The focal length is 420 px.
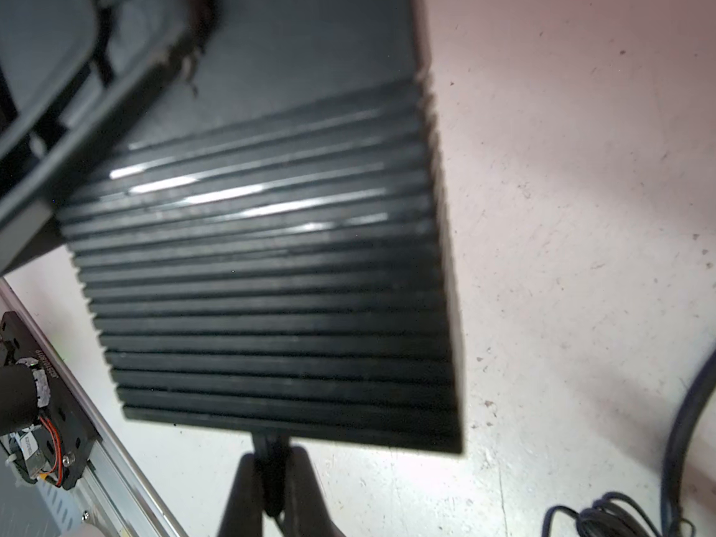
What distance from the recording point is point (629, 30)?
0.681ft

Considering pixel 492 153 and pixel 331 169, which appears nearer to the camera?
pixel 331 169

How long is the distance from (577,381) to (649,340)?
3.2 centimetres

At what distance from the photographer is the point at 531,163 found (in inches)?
8.80

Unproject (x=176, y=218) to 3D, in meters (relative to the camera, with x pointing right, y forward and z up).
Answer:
(-0.028, 0.060, 0.007)

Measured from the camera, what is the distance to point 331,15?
0.046 m

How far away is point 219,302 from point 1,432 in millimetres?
448

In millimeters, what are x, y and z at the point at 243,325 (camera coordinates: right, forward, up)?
(-18, 64, -8)

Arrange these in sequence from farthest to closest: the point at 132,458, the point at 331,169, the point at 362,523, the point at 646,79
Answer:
the point at 132,458
the point at 362,523
the point at 646,79
the point at 331,169

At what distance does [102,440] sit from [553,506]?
0.354 meters

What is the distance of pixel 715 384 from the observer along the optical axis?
0.200 metres

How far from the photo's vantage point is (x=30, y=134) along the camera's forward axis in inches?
2.02

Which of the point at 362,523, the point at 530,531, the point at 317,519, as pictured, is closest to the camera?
the point at 317,519

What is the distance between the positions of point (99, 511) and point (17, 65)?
0.430 meters

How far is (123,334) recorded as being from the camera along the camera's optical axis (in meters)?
0.070

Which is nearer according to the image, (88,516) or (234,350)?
(234,350)

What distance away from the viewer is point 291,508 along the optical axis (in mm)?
76

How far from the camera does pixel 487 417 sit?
0.775 feet

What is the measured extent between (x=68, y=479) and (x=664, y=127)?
499 millimetres

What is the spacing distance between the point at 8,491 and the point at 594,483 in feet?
1.853

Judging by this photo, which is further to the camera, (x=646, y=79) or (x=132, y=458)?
(x=132, y=458)

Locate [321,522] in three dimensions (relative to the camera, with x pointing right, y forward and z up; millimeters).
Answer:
(-7, 74, -40)

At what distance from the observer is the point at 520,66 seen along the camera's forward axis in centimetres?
22.3
